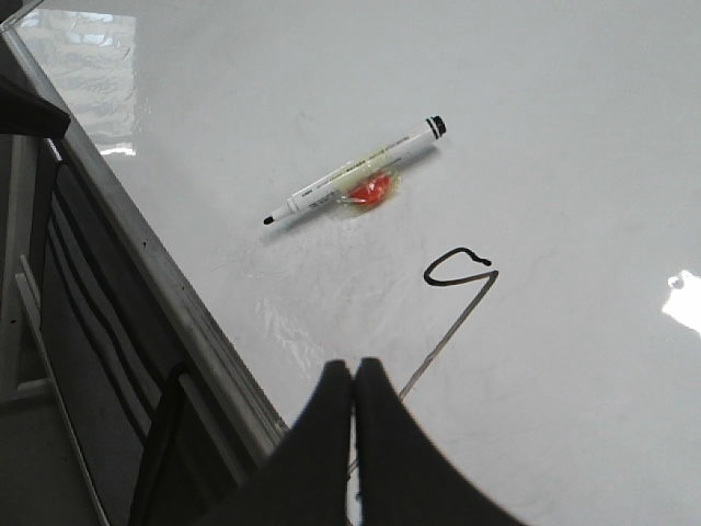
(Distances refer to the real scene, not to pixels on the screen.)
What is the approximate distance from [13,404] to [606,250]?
131.4 centimetres

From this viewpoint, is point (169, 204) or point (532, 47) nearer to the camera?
point (532, 47)

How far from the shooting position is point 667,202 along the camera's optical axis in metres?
0.305

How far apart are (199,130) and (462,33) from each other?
0.240m

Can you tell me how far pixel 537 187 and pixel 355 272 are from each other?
0.127 m

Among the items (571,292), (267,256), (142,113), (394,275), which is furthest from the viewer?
(142,113)

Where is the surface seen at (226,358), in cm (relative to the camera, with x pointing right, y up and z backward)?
(-8.3, -6.9, -34.7)

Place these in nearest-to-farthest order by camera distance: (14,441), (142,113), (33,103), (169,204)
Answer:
(33,103) → (169,204) → (142,113) → (14,441)

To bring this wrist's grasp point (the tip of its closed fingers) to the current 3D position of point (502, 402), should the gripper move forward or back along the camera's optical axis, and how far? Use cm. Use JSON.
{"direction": "forward", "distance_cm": 16.2}

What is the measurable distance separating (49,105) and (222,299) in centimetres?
16.1

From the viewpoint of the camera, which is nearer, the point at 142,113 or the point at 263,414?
the point at 263,414

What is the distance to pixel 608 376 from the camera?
0.883ft

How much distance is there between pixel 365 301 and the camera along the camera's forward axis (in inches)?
13.28

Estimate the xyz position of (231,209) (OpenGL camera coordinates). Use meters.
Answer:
(-0.097, 0.033, -0.420)

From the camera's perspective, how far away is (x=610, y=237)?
0.305m

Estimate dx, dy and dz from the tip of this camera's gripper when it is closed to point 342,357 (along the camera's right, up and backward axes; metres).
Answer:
(-0.008, -0.032, -0.206)

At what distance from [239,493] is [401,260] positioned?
0.282m

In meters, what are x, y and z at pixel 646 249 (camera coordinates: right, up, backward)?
(0.159, 0.001, -0.295)

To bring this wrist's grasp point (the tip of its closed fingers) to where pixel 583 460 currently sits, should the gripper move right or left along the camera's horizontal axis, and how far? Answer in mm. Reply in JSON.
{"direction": "right", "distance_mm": 106}

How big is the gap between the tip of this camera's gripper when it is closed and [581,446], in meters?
0.187

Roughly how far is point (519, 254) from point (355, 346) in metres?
0.112

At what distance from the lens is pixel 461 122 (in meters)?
0.386

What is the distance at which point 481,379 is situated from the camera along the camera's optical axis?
289 mm

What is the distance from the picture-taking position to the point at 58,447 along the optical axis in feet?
3.750

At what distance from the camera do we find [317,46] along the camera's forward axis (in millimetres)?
488

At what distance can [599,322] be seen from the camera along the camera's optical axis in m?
0.284
